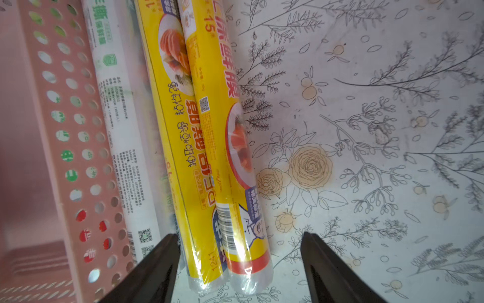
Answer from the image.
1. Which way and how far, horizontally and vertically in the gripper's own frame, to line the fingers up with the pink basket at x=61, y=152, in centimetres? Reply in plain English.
The alignment correction needed for the pink basket at x=61, y=152 in the gripper's own frame is 13.3 cm left and 3.0 cm up.
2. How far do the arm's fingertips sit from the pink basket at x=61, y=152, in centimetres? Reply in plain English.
The pink basket at x=61, y=152 sits 14.4 cm from the gripper's fingertips.
